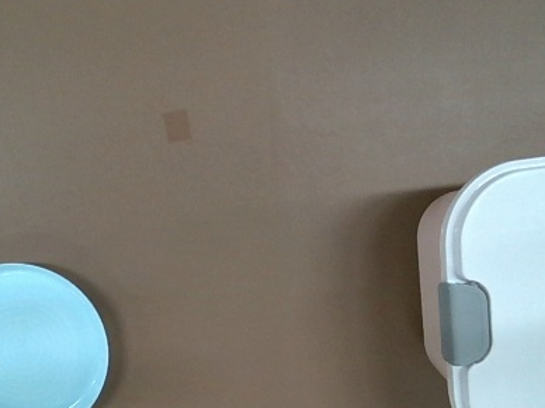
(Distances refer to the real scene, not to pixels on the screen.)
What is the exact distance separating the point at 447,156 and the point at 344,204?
11.5cm

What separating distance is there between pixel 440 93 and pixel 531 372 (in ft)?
0.934

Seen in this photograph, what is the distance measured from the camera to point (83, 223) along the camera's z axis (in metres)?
0.542

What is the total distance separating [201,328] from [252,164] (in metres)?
0.177

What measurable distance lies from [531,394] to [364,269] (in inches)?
7.73

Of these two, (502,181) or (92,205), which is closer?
(502,181)

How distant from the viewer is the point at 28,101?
0.537 metres

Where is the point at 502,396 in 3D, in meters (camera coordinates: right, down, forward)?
(0.177, 0.149, 0.421)

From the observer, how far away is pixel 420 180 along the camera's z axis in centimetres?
57.1

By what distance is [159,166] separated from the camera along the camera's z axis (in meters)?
0.548

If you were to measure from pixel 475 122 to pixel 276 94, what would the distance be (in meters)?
0.204

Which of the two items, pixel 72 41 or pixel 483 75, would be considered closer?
pixel 72 41

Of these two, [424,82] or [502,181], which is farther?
[424,82]

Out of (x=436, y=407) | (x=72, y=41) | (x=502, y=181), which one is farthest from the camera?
(x=436, y=407)

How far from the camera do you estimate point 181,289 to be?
1.809 ft

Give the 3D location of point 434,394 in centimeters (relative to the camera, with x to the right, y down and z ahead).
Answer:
(17.2, 20.4, 57.5)

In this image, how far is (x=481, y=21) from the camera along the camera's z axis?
574 mm

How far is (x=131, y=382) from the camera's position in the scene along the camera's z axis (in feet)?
1.798

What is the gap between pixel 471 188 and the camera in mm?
420

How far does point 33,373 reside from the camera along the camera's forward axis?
1.759 ft

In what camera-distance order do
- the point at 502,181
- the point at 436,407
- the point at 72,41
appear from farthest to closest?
the point at 436,407, the point at 72,41, the point at 502,181

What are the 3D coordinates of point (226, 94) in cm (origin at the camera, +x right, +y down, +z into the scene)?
(-4.6, -10.8, 55.3)

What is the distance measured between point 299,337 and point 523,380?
21.7cm
